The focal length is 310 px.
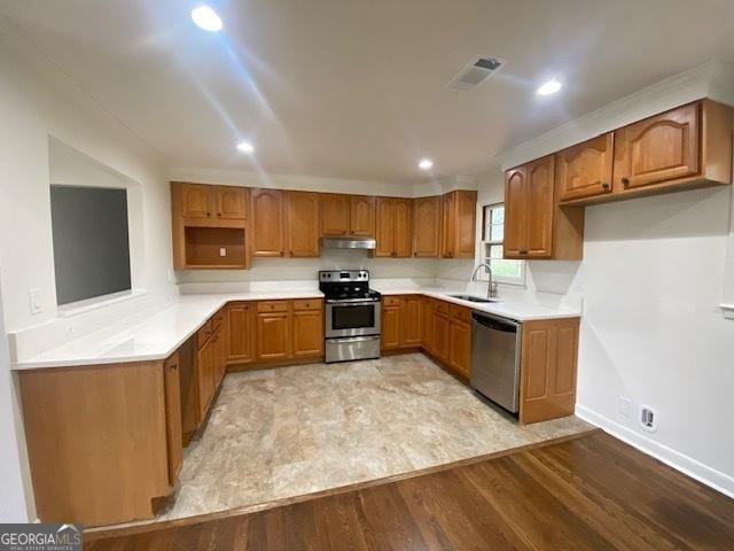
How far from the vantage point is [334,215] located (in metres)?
4.48

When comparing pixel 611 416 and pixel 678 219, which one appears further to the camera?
pixel 611 416

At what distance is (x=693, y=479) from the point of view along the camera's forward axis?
2.04 meters

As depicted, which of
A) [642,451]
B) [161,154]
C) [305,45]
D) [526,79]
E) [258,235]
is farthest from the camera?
[258,235]

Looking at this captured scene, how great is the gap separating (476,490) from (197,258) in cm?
402

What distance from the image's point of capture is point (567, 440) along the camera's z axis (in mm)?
2500

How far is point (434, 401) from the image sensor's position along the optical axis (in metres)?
3.14

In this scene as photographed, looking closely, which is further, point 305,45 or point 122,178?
point 122,178

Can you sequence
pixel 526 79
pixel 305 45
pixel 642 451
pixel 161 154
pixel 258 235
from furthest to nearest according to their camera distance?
pixel 258 235
pixel 161 154
pixel 642 451
pixel 526 79
pixel 305 45

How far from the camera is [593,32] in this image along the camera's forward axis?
4.93 feet

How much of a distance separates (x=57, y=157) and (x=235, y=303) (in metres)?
2.07

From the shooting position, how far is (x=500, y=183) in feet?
12.8

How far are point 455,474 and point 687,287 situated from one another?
6.58 feet

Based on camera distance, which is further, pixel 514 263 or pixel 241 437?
pixel 514 263

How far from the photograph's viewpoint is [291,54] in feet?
5.49

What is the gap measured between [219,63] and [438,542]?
282 centimetres

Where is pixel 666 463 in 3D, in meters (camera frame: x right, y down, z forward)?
(2.11, 1.32, 2.20)

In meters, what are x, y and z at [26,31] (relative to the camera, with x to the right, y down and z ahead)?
(-1.63, -1.17, 1.50)

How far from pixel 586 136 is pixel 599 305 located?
1404mm

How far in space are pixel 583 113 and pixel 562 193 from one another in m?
0.61

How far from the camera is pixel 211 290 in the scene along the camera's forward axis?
4.23 meters

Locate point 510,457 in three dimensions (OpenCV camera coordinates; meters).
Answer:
(1.05, 1.33, 2.29)

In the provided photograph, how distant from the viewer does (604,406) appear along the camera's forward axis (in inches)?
104
